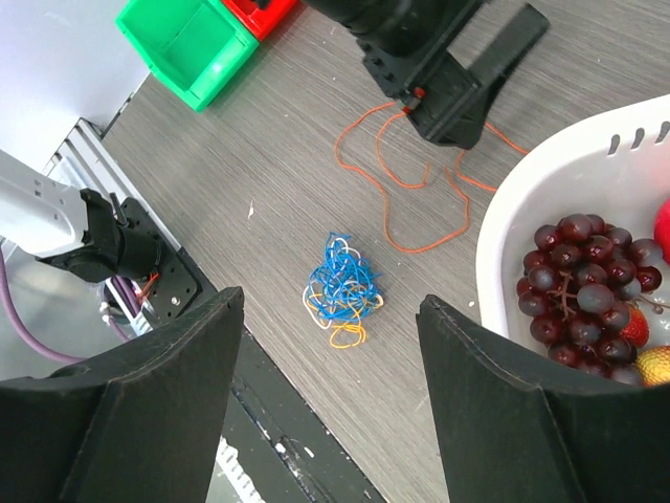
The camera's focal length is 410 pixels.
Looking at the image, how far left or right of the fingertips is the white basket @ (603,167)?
right 16.9 cm
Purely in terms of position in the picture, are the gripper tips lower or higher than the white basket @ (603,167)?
lower
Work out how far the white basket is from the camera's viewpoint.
~25.4 cm
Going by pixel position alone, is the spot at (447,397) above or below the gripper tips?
below
